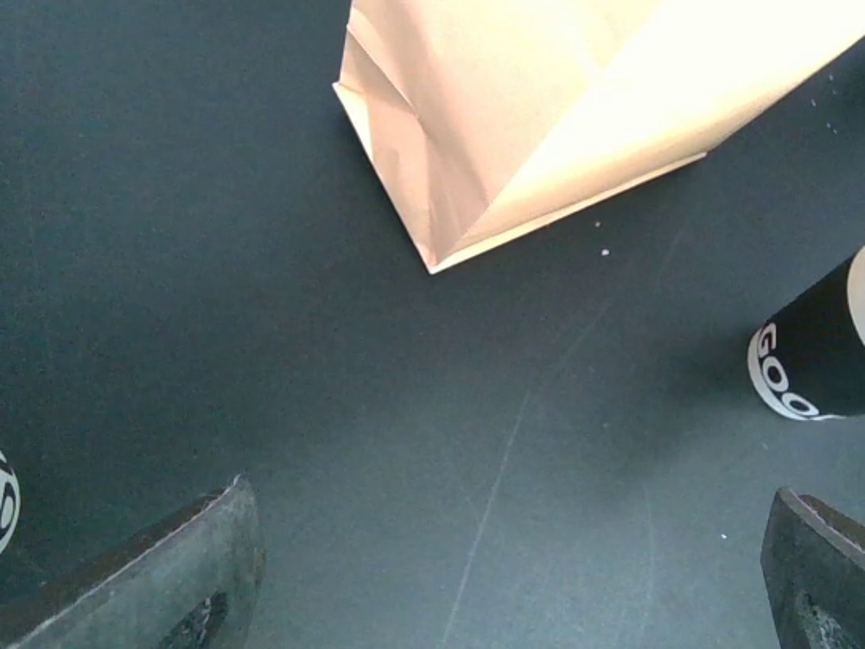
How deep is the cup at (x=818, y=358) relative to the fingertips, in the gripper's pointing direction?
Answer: 19.1 centimetres ahead.
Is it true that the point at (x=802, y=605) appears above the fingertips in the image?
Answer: No.
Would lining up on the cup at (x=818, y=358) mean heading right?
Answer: yes
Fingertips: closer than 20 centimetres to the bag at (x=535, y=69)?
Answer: yes
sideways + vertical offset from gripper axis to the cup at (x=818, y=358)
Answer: Move 14.6 centimetres to the right and 7.9 centimetres down.
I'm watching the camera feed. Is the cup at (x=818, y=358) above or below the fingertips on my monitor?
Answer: In the photo, the cup at (x=818, y=358) is above the fingertips.
